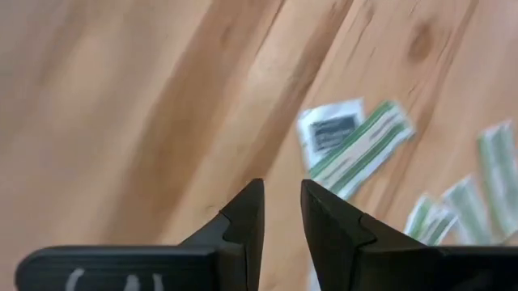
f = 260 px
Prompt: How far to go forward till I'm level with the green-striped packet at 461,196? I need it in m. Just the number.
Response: 0.093

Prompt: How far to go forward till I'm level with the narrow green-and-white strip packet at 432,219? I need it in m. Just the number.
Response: 0.082

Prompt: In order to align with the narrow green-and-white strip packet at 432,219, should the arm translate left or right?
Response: right

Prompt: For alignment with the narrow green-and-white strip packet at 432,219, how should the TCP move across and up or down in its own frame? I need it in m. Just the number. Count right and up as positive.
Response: 0.129, -0.071

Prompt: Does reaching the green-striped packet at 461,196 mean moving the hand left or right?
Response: right

